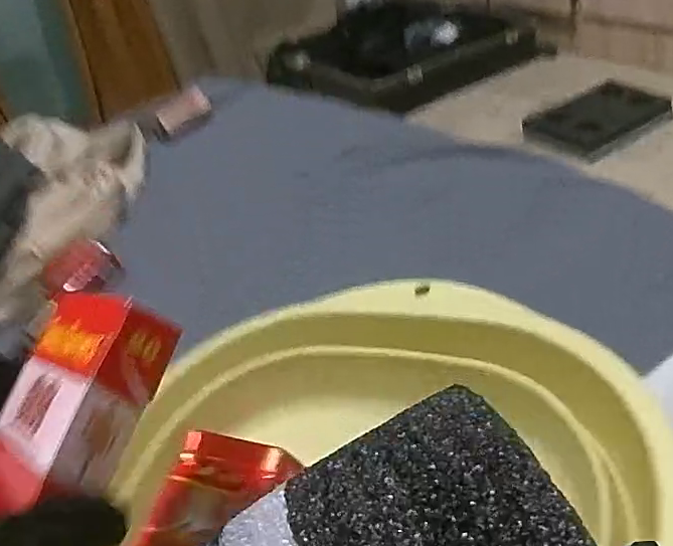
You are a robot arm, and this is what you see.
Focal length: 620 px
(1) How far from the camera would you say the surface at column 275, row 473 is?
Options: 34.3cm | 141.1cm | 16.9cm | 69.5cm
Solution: 16.9cm
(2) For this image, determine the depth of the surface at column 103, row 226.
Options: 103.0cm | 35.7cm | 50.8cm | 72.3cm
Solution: 50.8cm
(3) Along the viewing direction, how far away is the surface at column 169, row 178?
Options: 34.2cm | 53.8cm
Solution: 53.8cm
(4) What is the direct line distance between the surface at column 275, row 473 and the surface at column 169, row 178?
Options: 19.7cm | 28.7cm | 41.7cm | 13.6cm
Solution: 41.7cm
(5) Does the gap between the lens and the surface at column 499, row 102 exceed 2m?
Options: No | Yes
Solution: No
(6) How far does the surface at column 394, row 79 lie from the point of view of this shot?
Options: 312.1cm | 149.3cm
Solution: 149.3cm
